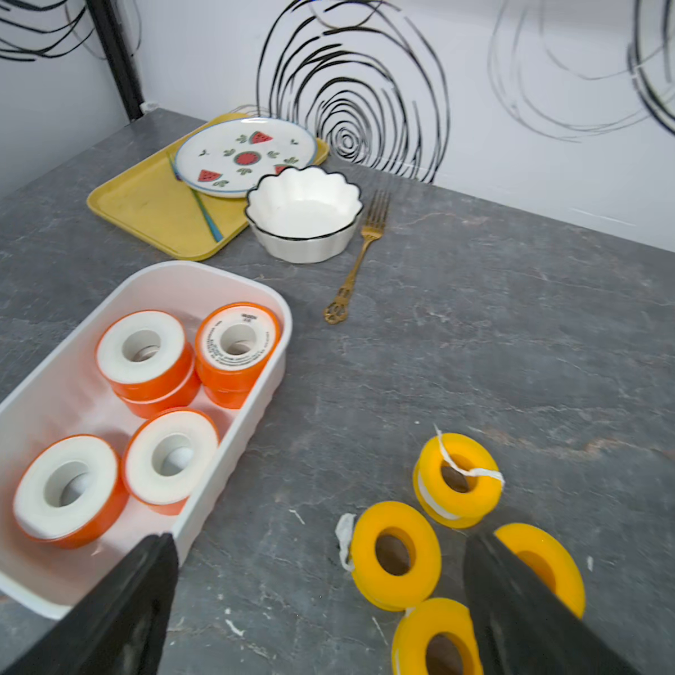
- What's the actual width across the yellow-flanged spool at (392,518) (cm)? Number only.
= 5.8
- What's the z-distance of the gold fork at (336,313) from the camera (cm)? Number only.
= 39.7
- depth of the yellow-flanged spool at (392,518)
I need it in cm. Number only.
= 25.8
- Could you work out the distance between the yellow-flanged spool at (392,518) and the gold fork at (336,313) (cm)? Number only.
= 19.9
